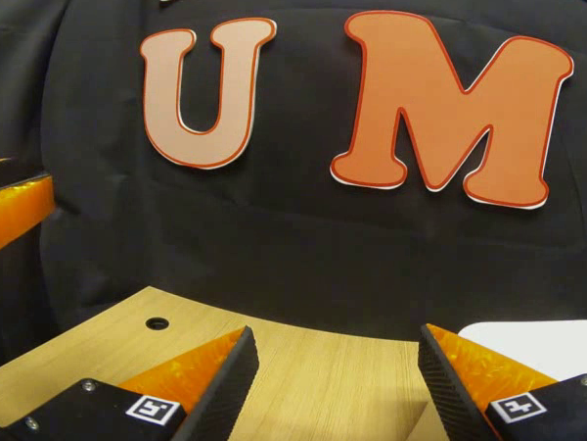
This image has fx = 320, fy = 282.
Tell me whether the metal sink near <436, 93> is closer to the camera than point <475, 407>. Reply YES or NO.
I can't see the metal sink here.
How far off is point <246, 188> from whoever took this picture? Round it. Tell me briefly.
Roughly 0.55 m.
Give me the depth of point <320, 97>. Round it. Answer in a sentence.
It's about 0.44 m away.
